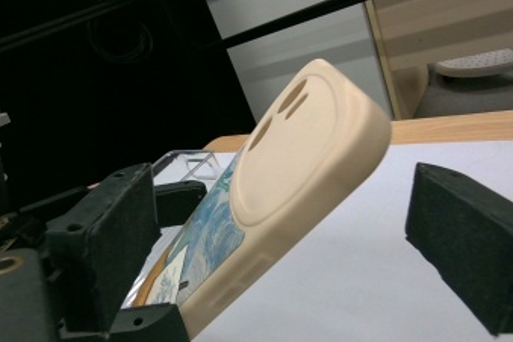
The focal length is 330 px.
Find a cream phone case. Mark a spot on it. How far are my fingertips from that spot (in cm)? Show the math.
Where the fingertips would meet: at (278, 179), depth ~ 11.2 cm
Cream phone case: at (312, 152), depth ~ 9.1 cm
Ahead = object depth - fingertip depth = 9.1 - 11.2 = -2.1 cm
Right of the fingertips ~ 0.8 cm
Down from the fingertips ~ -0.9 cm
Distance = sqrt(ahead**2 + right**2 + down**2) = sqrt((-2.1)**2 + 0.8**2 + (-0.9)**2) = 2.4 cm
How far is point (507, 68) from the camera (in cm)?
148.2
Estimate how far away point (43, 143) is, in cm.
119.0
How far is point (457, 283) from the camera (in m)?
0.074
